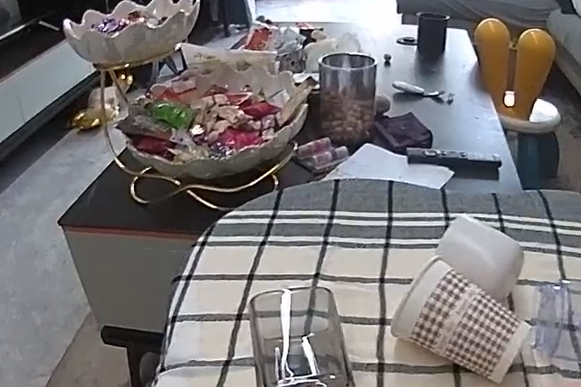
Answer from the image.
If the robot picked up the jar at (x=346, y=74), would it need to carry it left or right to reach the houndstooth paper cup? right
Would a 0.08 m gap between the fingers be too small for the houndstooth paper cup? Answer yes or no. no
Down or up in the picture: which way must the jar go to end up at the houndstooth paper cup? down
Okay, so there's the houndstooth paper cup. Is the jar farther from the camera than that, or closer? farther
